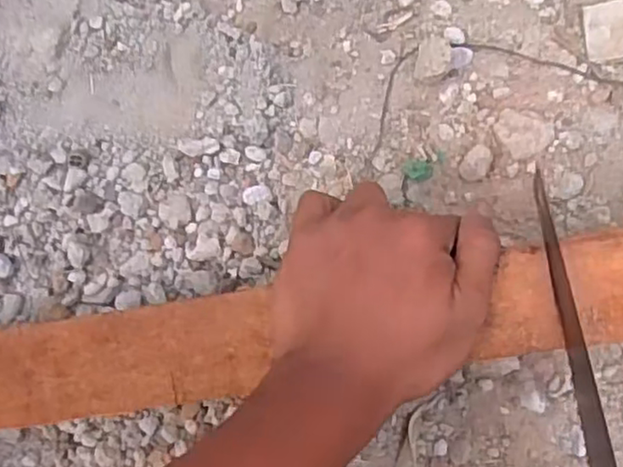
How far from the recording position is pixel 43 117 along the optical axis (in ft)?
1.47

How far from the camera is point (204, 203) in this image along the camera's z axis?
431 mm

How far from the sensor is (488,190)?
1.344 ft

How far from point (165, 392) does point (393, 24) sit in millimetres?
268

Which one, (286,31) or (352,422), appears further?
(286,31)

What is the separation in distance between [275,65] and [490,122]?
0.14m

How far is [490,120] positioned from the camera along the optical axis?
1.368 feet

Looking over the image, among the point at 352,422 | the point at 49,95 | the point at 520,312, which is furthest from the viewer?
the point at 49,95

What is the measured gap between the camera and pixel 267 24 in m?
0.44

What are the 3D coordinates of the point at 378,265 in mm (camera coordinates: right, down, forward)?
(32, 15, 312)

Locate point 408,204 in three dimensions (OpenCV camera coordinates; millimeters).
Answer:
(62, -18, 415)

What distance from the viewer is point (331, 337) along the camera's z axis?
30.7 cm

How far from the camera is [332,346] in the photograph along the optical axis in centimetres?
30.5

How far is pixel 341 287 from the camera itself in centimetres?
31.5

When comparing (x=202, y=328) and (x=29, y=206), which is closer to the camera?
(x=202, y=328)

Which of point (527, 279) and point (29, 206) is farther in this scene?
point (29, 206)

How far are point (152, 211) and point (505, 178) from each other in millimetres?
227

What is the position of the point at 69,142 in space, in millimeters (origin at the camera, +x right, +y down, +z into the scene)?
(-159, -60, 441)

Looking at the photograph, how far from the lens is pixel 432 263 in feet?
1.00

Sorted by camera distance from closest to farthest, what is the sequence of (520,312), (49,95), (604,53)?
(520,312) < (604,53) < (49,95)

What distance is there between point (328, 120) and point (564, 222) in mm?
161

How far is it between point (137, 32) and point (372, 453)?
12.13 inches

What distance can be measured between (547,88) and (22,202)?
1.130ft
